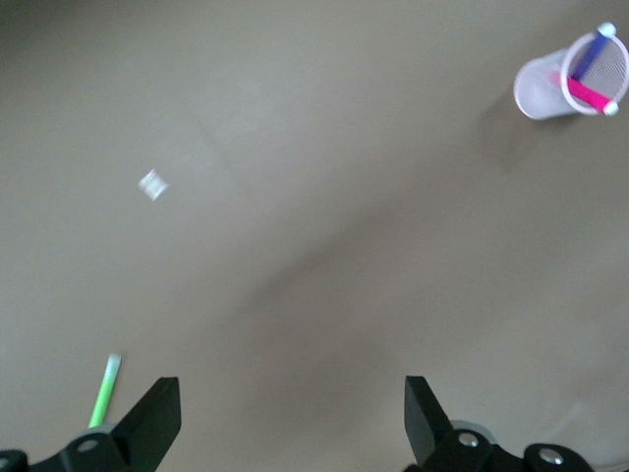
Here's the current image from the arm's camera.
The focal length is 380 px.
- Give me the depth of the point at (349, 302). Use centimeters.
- 56.9 centimeters
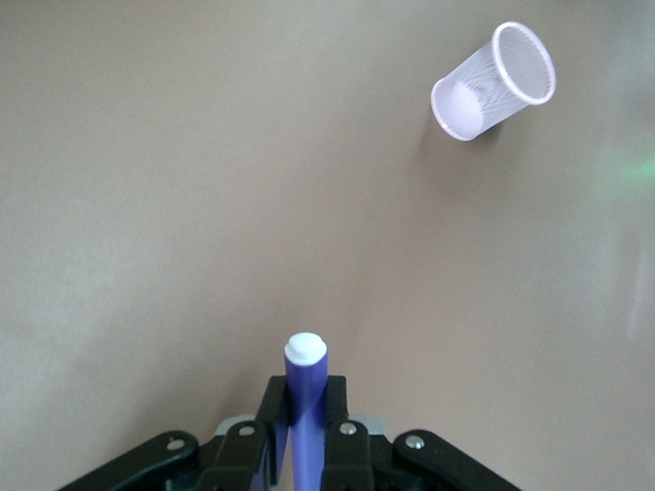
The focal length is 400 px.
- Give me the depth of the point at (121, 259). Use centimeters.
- 27.9 centimeters
